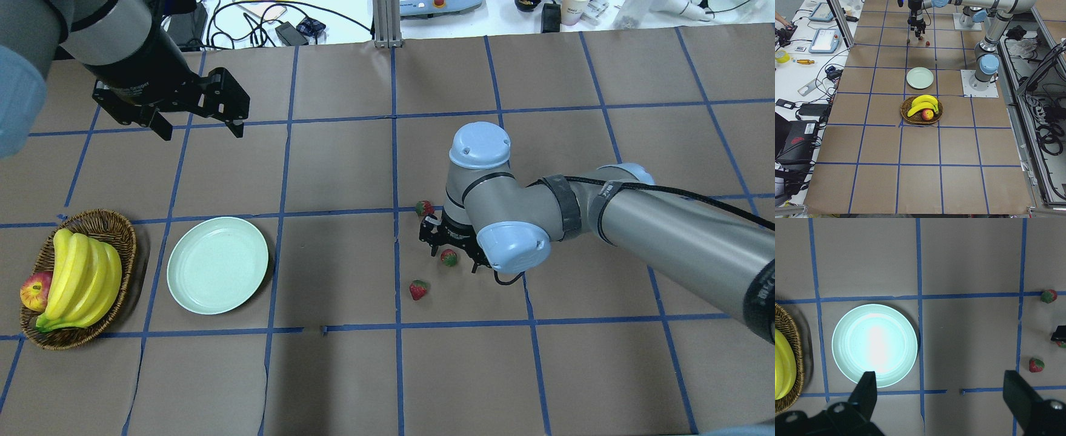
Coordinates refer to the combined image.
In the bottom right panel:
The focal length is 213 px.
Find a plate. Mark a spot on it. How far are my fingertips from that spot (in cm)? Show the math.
Where the fingertips would meet: at (939, 377), depth ≈ 15.9 cm
Plate: at (875, 344), depth ≈ 50.4 cm
Ahead = object depth - fingertip depth = 50.4 - 15.9 = 34.5 cm
Right of the fingertips ≈ -12.6 cm
Down from the fingertips ≈ 0.6 cm
Straight-line distance = sqrt(ahead^2 + right^2 + down^2) = sqrt(34.5^2 + (-12.6)^2 + 0.6^2) = 36.7 cm
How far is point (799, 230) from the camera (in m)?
0.468
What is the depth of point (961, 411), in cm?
54.1
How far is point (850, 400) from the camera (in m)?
0.111
